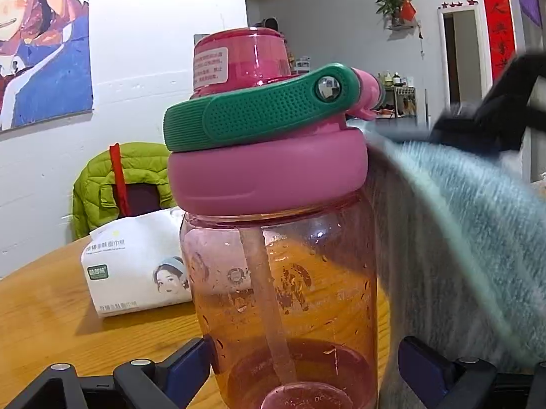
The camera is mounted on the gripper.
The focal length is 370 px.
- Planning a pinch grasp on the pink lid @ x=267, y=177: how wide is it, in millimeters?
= 18
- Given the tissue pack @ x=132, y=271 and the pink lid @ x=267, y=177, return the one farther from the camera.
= tissue pack
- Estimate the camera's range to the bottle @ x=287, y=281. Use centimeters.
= 10.2
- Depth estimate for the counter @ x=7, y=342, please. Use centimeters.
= 28.3
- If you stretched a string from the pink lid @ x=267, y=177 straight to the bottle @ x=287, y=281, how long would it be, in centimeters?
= 3.0
